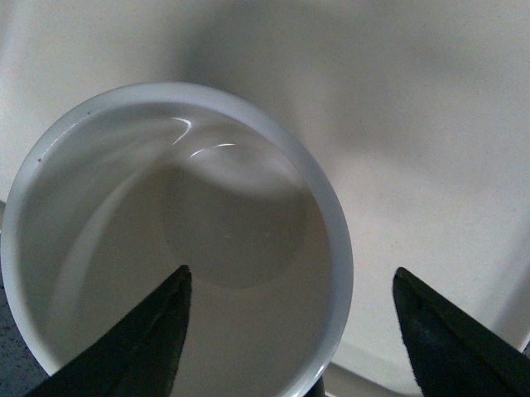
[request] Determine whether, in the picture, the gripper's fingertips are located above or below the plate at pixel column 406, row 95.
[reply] below
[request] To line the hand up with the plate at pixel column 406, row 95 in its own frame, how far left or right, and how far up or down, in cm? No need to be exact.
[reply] right: 6 centimeters and up: 4 centimeters
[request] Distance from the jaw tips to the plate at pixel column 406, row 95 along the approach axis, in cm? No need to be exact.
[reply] 8 centimeters
